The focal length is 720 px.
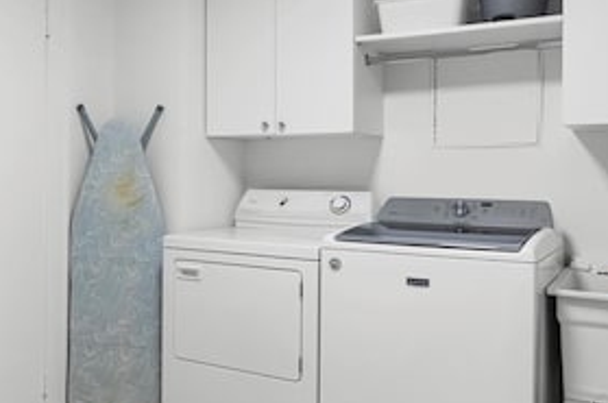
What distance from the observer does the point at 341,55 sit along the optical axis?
3.17 meters

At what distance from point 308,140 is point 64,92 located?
1.22 metres

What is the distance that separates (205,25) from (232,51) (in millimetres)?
213

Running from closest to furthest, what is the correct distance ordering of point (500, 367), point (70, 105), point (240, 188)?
1. point (500, 367)
2. point (70, 105)
3. point (240, 188)

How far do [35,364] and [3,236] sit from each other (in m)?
0.61

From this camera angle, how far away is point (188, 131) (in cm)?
337

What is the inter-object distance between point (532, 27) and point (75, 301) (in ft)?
7.34

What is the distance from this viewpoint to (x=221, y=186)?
3.62 meters

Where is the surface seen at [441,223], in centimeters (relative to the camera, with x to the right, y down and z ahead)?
(56, 9, 320)

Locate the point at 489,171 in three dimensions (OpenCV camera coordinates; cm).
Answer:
(78, -14, 331)

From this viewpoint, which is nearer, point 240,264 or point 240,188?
point 240,264

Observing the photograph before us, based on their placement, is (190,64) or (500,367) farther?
(190,64)

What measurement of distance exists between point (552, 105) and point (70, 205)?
2131 millimetres

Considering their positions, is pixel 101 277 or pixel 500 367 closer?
pixel 500 367

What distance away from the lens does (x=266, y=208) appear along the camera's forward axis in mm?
3619

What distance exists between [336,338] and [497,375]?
570 mm

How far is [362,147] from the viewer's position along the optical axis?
3.54 meters

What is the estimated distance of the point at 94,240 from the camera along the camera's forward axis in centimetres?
321

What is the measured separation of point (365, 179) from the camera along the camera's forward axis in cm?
353

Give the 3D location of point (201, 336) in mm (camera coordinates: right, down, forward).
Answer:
(-450, 578, 3112)

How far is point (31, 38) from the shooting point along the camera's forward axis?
2958mm

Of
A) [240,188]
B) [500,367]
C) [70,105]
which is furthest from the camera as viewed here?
[240,188]

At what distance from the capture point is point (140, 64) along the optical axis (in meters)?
3.42
